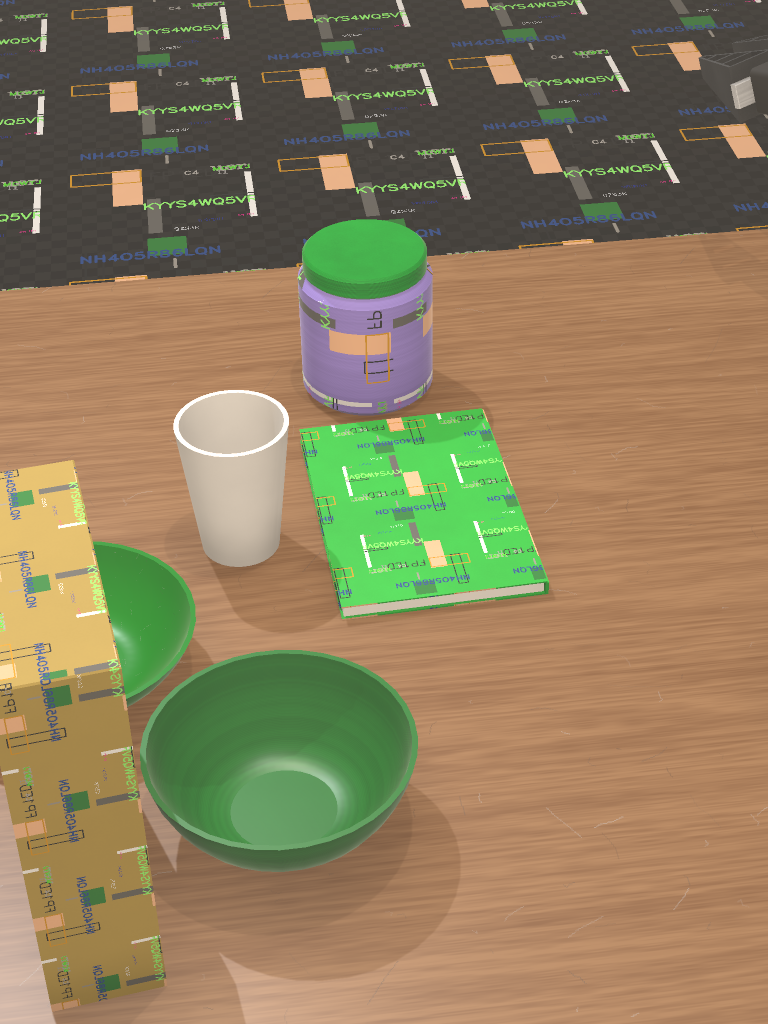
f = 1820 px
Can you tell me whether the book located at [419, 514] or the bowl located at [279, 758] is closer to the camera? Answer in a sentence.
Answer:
Of the book located at [419, 514] and the bowl located at [279, 758], the shallower in depth is the bowl.
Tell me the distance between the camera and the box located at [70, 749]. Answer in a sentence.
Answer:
In camera coordinates, the box located at [70, 749] has a depth of 752 mm.
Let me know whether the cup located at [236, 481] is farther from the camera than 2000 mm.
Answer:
No.
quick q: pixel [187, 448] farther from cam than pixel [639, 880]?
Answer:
Yes.
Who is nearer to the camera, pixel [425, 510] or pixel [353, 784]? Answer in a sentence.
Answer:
Between pixel [425, 510] and pixel [353, 784], the one that comes first in depth is pixel [353, 784].
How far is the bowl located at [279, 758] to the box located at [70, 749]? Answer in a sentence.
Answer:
The segment joining the bowl located at [279, 758] and the box located at [70, 749] has a length of 232 mm.
